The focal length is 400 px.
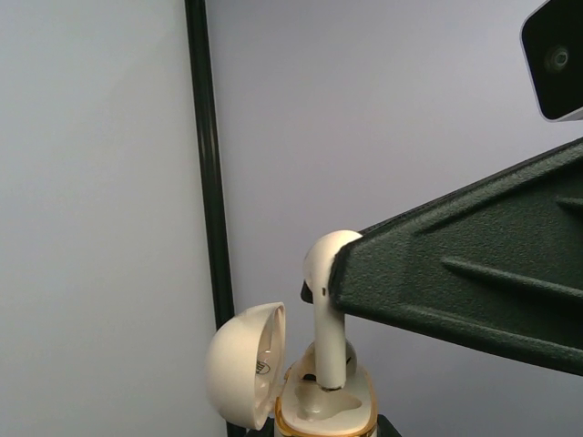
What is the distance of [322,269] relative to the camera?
0.266 feet

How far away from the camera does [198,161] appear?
2.693 ft

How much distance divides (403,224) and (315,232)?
63.0 centimetres

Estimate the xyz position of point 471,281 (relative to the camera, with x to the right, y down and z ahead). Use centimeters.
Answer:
(3.7, 1.3, 7.7)

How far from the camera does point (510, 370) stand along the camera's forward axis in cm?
53.4

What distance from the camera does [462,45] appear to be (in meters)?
0.54

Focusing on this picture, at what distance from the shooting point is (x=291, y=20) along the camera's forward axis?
705 millimetres

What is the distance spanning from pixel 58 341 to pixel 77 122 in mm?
326

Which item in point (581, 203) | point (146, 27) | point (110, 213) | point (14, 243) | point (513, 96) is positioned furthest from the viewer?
point (146, 27)

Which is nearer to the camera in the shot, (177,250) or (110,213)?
(110,213)

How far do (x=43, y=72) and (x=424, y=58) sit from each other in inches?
21.76

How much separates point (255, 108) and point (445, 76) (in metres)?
0.36

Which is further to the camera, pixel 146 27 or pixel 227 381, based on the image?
pixel 146 27

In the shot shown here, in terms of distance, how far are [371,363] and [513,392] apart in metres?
0.22

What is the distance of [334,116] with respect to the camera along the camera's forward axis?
667 mm

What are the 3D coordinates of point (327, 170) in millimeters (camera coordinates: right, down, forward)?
(63, -83, 683)

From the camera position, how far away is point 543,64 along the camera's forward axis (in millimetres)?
139

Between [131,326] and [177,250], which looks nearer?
[131,326]

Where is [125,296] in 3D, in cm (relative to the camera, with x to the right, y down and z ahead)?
(-27.2, 12.8, 67.4)

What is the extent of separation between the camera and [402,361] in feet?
2.07

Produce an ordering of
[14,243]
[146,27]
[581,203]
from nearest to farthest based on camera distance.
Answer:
[581,203] → [14,243] → [146,27]

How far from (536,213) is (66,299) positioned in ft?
2.15

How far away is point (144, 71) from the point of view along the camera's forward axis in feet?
2.40
